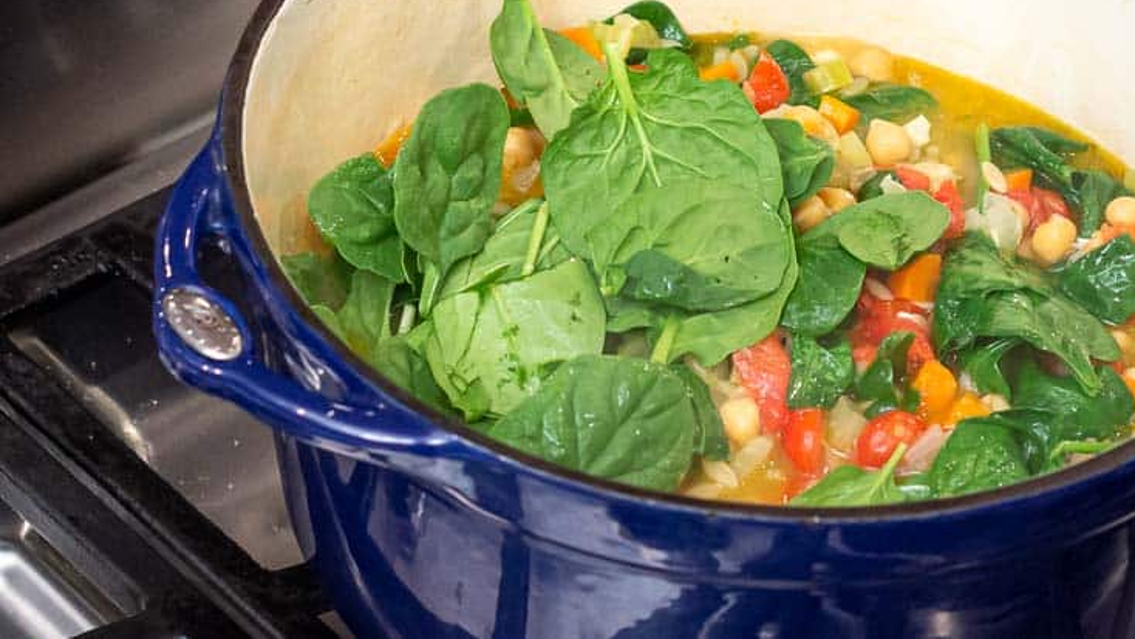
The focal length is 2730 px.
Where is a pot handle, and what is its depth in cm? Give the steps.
Location: (231, 341)
Edge pixels: (160, 229), (376, 461)
Size in pixels = sqrt((376 - 160)^2 + (461 - 229)^2) = 317 px
Real size ≈ 6.5 cm
Distance = focal length * real size / size in pixels = 2730 * 6.5 / 317 = 56.0 cm
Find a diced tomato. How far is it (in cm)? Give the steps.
Location: (766, 379)
Edge pixels: (758, 342), (777, 432)
Size in pixels = sqrt((777 - 758)^2 + (432 - 342)^2) = 92 px
Real size ≈ 2.2 cm
Distance = focal length * real size / size in pixels = 2730 * 2.2 / 92 = 65.3 cm
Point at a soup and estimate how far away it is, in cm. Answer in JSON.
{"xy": [764, 263], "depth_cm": 66.3}
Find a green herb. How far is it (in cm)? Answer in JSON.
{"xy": [529, 44], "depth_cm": 70.4}
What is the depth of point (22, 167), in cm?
76.5
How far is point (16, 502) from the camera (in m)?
0.66
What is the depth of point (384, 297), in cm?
66.5
